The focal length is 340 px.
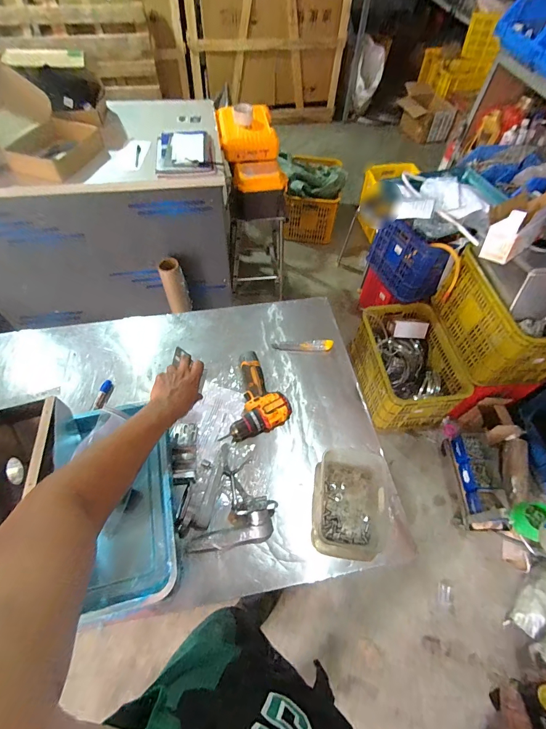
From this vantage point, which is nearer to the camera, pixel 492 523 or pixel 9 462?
pixel 9 462

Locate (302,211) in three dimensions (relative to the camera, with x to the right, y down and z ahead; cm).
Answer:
(19.4, -98.8, 223.2)

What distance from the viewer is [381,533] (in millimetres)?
724

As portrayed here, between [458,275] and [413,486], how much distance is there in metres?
0.97

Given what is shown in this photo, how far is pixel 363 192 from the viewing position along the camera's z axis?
250.4cm

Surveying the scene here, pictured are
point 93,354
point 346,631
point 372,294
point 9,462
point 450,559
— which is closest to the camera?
point 9,462

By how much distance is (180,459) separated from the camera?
785 mm

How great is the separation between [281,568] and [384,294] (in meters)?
1.54

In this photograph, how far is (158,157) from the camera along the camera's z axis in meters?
1.32

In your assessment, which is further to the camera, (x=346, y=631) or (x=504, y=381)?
(x=504, y=381)

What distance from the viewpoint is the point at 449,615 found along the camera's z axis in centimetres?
130.5

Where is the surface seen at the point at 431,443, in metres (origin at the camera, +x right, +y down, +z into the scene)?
(0.751, 0.375, 1.632)

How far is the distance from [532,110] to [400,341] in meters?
1.47

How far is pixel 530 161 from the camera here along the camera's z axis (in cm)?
173.8

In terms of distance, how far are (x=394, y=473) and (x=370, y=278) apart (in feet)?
3.59

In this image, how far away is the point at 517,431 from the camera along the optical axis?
4.924ft

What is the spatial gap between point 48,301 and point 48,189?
0.59 metres

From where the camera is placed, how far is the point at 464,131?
80.53 inches

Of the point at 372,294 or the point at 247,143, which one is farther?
the point at 372,294

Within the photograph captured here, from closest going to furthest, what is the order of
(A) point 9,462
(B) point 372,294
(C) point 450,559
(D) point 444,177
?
(A) point 9,462 < (C) point 450,559 < (D) point 444,177 < (B) point 372,294

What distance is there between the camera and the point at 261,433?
84.3 centimetres

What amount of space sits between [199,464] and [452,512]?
1.23 m

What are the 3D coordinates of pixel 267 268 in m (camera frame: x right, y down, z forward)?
(-0.038, -0.621, 2.233)
